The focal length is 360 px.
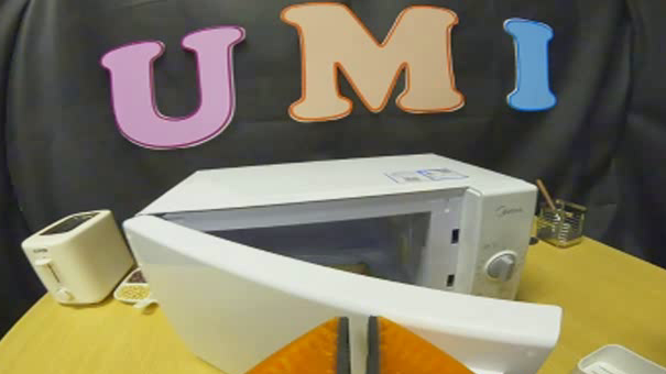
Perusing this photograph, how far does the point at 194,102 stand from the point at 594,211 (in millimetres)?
1074

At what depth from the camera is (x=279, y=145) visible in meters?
0.666

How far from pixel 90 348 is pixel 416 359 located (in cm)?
51.4

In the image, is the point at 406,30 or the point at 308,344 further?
the point at 406,30

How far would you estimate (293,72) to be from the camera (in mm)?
627

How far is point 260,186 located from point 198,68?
0.376m

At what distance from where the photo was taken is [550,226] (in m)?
0.646

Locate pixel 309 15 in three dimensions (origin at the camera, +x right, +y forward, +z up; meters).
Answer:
(-0.050, 0.597, 0.369)

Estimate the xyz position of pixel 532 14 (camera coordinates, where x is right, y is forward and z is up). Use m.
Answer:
(0.469, 0.653, 0.477)

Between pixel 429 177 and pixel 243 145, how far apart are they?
39.5 centimetres

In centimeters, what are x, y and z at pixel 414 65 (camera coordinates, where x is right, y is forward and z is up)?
(15.9, 65.1, 27.7)

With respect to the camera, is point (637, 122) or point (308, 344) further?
point (637, 122)

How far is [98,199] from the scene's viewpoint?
0.647 m

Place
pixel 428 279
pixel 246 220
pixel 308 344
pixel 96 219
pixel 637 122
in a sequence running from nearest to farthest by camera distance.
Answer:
pixel 308 344, pixel 246 220, pixel 428 279, pixel 96 219, pixel 637 122

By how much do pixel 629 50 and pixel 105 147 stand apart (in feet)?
4.418

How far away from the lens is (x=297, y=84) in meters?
0.634

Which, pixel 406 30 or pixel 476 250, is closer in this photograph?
pixel 476 250

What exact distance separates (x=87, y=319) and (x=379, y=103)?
702mm

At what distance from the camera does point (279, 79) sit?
0.627 metres

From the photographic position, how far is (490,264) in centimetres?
36.0

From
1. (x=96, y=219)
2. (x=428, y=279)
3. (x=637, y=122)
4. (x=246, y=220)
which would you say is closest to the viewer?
(x=246, y=220)

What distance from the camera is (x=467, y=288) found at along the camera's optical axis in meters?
0.376

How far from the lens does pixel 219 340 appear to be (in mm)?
277
